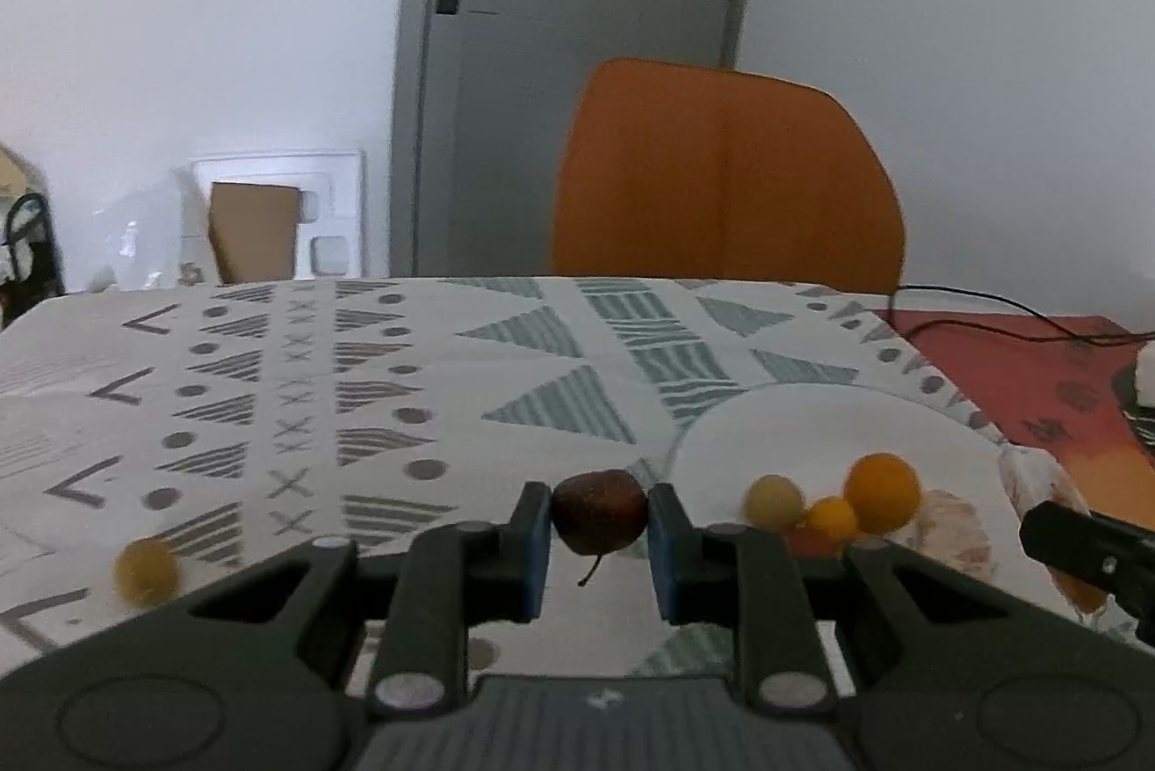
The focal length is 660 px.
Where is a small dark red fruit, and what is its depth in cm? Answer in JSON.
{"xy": [600, 511], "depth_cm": 13.5}
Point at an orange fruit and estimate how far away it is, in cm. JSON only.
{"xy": [881, 492], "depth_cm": 27.9}
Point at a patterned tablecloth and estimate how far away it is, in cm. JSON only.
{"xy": [346, 390], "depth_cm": 33.8}
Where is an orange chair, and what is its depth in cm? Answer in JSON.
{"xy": [724, 170], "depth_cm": 79.1}
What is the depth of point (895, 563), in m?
0.089
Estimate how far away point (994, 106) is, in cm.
88.5
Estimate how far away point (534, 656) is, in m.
0.219
